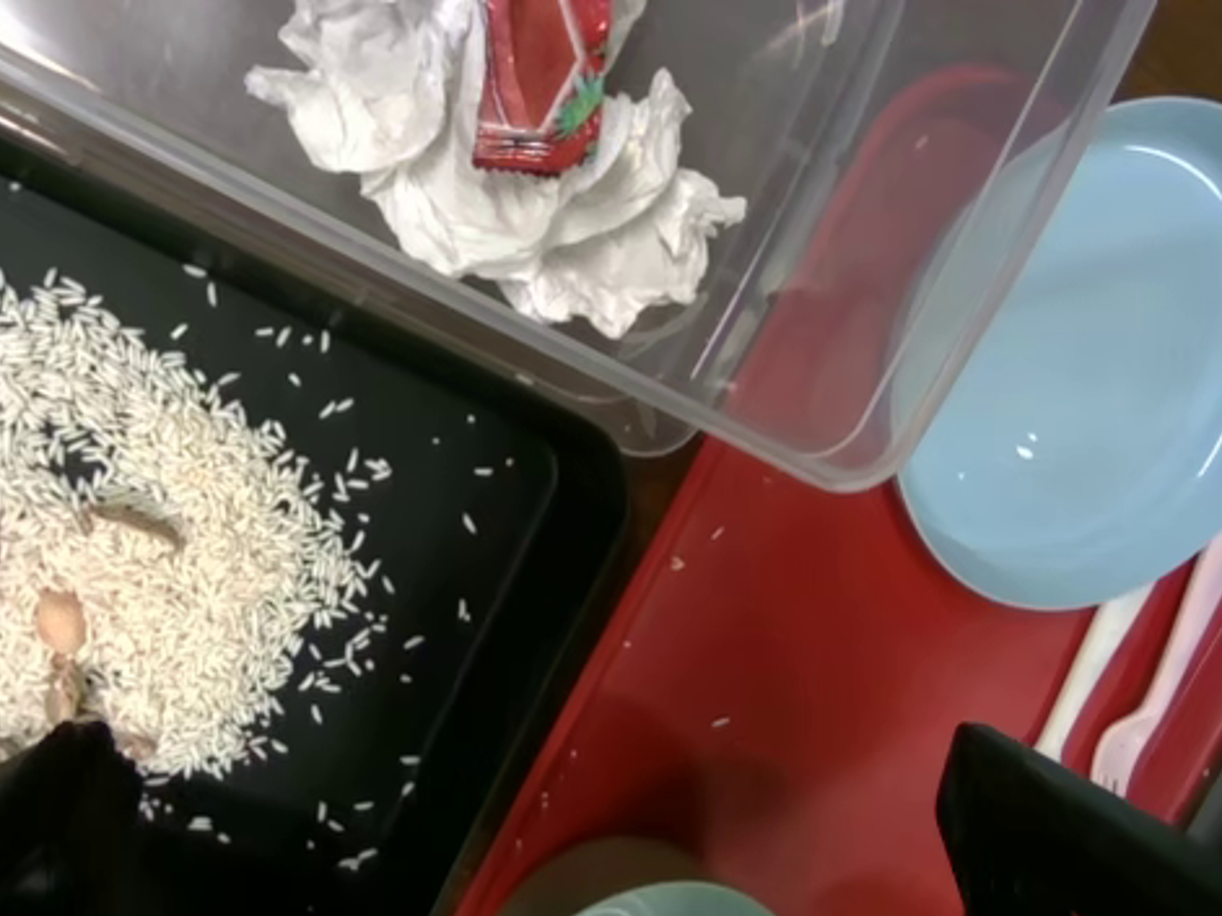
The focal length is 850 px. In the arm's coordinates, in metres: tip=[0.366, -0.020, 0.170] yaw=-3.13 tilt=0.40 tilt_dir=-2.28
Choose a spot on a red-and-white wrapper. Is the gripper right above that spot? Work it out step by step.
Red-and-white wrapper: pixel (543, 76)
Going straight down, the gripper lands at: (384, 488)
Gap right in the image ≈ 0.037 m
Gap up in the image ≈ 0.113 m
Image right, in the arm's axes = (cos(yaw), sin(yaw)) = (cos(-3.13), sin(-3.13)) = (-1.000, -0.012)
Image up, in the arm's axes = (-sin(yaw), cos(yaw)) = (0.012, -1.000)
Move = gap right × image right + gap up × image up = 0.037 × (-1.000, -0.012) + 0.113 × (0.012, -1.000) = (-0.036, -0.113) m
New position = tip + move = (0.366, -0.020) + (-0.036, -0.113) = (0.330, -0.133) m
Length of the move = √((-0.036)² + (-0.113)²) = 0.119 m
Lined up (within 0.02 m)? 0.119 ≥ 0.02, so no
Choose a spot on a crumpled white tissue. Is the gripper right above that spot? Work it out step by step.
Crumpled white tissue: pixel (483, 193)
Going straight down, the gripper lands at: (384, 488)
Gap right in the image ≈ 0.023 m
Gap up in the image ≈ 0.085 m
Image right, in the arm's axes = (cos(yaw), sin(yaw)) = (cos(-3.13), sin(-3.13)) = (-1.000, -0.012)
Image up, in the arm's axes = (-sin(yaw), cos(yaw)) = (0.012, -1.000)
Move = gap right × image right + gap up × image up = 0.023 × (-1.000, -0.012) + 0.085 × (0.012, -1.000) = (-0.022, -0.085) m
New position = tip + move = (0.366, -0.020) + (-0.022, -0.085) = (0.344, -0.105) m
Length of the move = √((-0.022)² + (-0.085)²) = 0.088 m
Lined up (within 0.02 m)? 0.088 ≥ 0.02, so no
